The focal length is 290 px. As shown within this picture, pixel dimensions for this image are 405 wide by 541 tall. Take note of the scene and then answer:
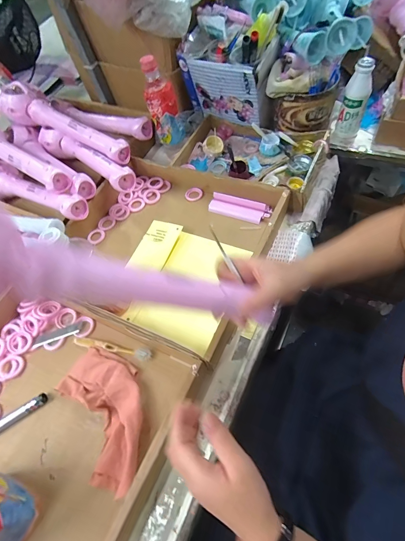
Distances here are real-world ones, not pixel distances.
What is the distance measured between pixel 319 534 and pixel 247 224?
470 millimetres

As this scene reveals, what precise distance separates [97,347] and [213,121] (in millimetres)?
577

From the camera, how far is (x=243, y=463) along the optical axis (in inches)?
10.57

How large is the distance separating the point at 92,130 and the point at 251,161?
1.144 ft

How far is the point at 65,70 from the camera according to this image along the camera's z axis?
977mm

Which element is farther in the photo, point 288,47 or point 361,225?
point 288,47

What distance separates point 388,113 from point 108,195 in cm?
62.2

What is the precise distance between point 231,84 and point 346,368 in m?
0.571

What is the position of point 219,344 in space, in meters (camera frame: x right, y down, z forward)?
(0.024, 0.103, 0.404)

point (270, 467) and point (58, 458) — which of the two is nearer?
point (58, 458)

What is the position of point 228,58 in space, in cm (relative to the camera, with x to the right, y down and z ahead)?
(5.2, -41.3, 57.7)

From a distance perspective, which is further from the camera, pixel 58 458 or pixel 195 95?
pixel 195 95

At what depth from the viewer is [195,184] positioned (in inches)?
25.20

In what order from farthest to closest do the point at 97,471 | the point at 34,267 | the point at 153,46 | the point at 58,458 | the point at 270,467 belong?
1. the point at 153,46
2. the point at 270,467
3. the point at 58,458
4. the point at 97,471
5. the point at 34,267

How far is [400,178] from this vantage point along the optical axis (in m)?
0.816

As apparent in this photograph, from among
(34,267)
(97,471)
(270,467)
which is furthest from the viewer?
(270,467)

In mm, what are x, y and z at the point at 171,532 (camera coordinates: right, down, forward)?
(-36, 312, 346)

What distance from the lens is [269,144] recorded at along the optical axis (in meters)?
0.641

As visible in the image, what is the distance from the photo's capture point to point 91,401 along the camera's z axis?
1.345 ft

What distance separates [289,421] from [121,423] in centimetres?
27.6

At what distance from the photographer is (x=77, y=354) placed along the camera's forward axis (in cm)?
47.9

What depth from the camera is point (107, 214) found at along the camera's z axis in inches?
25.89

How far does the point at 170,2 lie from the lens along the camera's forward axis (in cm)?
52.6
